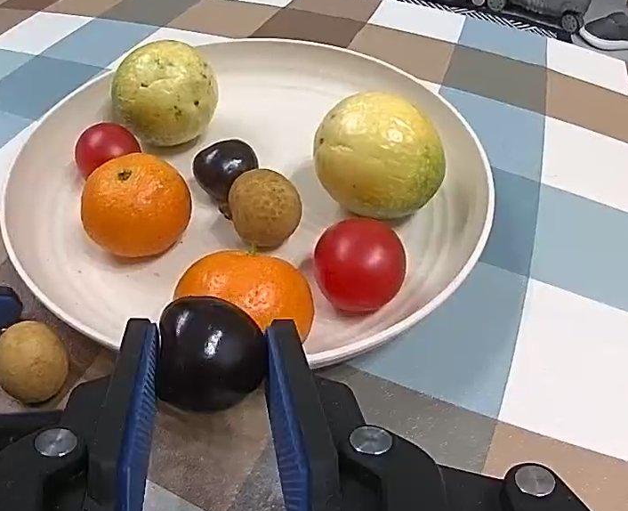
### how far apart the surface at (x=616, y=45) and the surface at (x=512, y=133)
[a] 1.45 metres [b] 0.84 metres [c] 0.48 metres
[a] 1.45 metres

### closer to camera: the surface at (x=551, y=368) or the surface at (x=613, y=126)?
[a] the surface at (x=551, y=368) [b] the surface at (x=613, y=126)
[a] the surface at (x=551, y=368)

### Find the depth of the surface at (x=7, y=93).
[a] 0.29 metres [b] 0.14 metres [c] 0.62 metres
[a] 0.29 metres

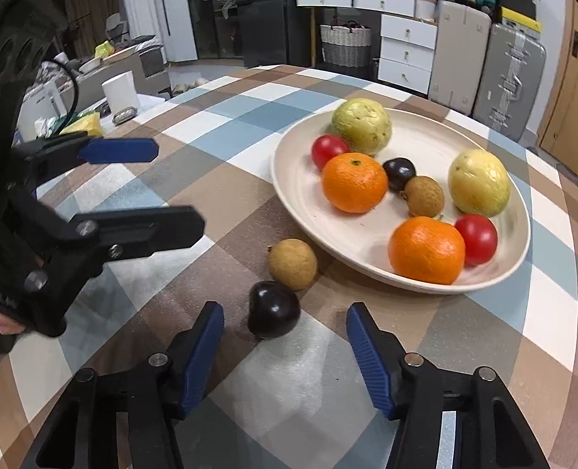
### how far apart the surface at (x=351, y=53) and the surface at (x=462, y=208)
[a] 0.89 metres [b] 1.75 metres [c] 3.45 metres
[b] 1.75 metres

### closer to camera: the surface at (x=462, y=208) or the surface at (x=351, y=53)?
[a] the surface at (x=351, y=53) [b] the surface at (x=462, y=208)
[b] the surface at (x=462, y=208)

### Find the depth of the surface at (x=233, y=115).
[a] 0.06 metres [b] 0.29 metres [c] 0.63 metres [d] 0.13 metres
[b] 0.29 metres

